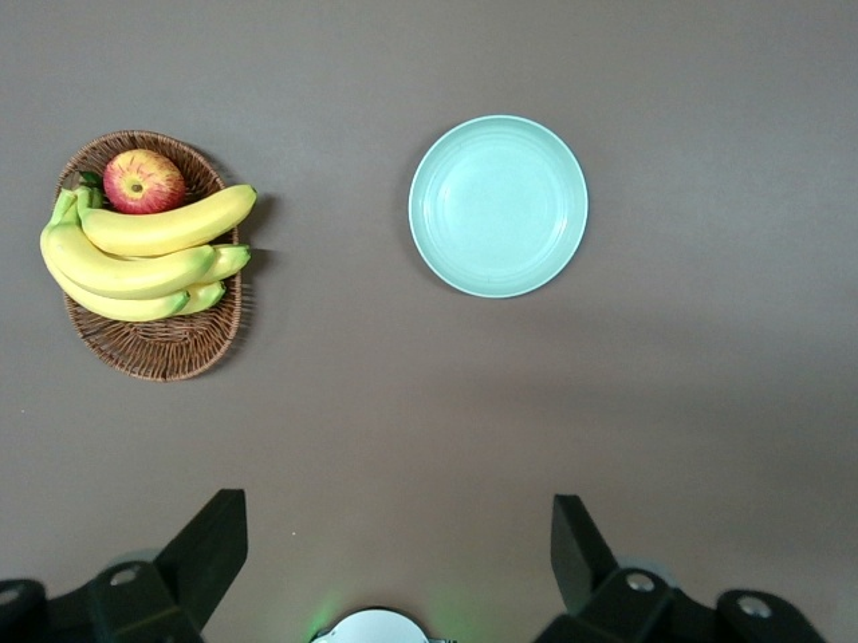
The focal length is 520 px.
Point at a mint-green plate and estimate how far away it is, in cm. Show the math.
Position in the image: (499, 188)
Endpoints: (498, 115), (498, 296)
Size in pixels = 296 − 115 = 181 px
True size ≈ 19.8 cm
Distance from the camera = focal length × true size ÷ size in pixels = 520 × 19.8 ÷ 181 = 56.9 cm
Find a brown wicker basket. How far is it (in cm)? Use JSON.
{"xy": [170, 348], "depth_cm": 61.9}
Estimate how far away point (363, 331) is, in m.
0.628
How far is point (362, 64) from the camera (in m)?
0.568
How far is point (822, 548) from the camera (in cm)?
68.5
